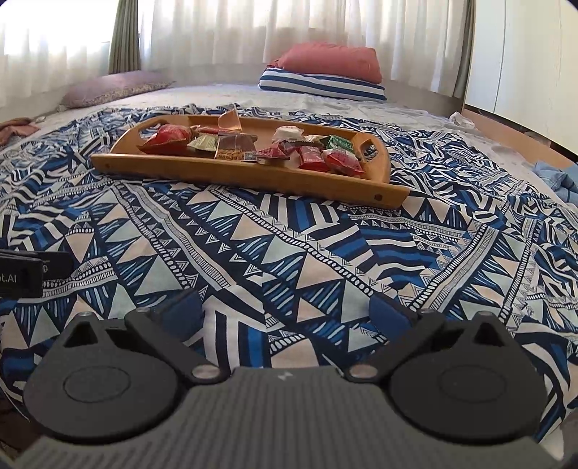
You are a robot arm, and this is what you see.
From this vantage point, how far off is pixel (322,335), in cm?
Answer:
12.8 cm
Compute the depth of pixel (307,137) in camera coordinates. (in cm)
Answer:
40.3 cm
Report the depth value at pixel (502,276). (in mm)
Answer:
174 mm
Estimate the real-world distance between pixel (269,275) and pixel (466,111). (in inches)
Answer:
67.5 in
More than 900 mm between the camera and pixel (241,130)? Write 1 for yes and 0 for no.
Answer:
0
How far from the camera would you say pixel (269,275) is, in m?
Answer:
0.167 m
